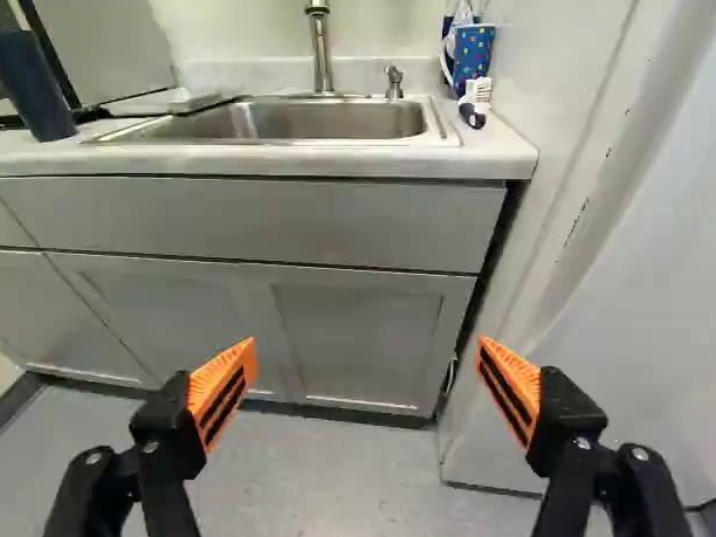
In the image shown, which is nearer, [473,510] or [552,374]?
[552,374]

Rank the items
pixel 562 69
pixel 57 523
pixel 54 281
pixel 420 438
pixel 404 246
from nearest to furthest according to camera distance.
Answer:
pixel 57 523, pixel 562 69, pixel 404 246, pixel 54 281, pixel 420 438

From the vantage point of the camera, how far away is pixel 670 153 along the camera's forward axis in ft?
0.679

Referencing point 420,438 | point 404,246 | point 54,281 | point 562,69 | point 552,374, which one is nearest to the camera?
point 552,374

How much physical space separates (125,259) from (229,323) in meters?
0.237

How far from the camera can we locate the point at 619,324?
29.5cm

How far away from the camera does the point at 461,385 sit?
0.617 meters

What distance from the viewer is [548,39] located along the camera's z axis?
0.367m

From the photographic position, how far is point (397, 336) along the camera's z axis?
60.8 cm

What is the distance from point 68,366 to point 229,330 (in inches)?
25.90

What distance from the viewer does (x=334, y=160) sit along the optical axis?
0.414 metres

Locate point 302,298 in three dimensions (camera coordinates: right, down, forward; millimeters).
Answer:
(-113, 64, 569)

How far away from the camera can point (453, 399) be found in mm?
680

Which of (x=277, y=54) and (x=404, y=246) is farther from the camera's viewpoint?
(x=277, y=54)

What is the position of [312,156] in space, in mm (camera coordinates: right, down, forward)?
(-65, -161, 417)

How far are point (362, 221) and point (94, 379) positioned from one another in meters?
1.021

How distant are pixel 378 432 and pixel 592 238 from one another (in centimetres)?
79.1

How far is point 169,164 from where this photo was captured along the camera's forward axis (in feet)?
1.485

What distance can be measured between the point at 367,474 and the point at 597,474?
2.700ft

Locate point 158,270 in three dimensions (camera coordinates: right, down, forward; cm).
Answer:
(-40.5, 0.7, 57.6)

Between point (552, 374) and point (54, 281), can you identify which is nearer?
point (552, 374)

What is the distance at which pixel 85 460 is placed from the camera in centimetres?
9.6

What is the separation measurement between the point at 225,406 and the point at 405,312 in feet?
1.501
